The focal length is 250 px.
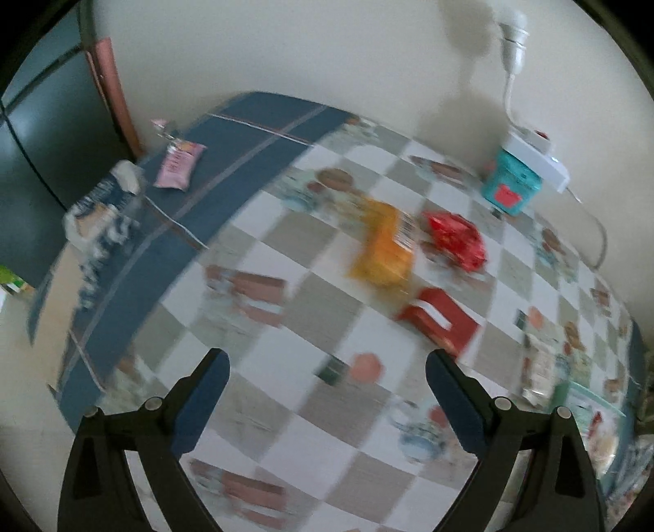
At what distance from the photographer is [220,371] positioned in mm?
93

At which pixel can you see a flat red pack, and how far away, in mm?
[440,325], 208 mm

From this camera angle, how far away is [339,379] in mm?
208

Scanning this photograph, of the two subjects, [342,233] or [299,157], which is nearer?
[342,233]

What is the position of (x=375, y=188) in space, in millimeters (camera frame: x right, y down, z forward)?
(65, -121, 310)

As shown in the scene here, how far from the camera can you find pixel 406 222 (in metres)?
0.239

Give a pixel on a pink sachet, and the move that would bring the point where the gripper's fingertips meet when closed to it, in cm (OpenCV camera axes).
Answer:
(177,165), offset (-20.6, -19.6, 14.8)

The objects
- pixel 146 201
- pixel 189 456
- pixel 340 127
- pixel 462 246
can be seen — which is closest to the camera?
pixel 189 456

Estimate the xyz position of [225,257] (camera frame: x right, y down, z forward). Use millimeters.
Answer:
(-107, -25, 253)

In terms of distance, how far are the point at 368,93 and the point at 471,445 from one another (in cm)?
48.8

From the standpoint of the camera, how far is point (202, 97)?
52.1cm

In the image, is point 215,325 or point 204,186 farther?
point 204,186

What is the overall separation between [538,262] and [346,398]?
1.123ft

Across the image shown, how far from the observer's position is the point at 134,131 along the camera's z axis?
2.757 feet

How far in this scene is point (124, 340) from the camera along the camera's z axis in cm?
20.3

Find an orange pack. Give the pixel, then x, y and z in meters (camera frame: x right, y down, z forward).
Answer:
(384,247), at (0.053, -0.030, 0.220)

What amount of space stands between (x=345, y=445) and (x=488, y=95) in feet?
1.577

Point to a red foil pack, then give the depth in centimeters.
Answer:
(457,242), 24.9 centimeters

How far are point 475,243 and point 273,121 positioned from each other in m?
0.381

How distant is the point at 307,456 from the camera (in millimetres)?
176

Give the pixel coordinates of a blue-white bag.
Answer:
(100, 216)

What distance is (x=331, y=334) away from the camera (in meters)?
0.226
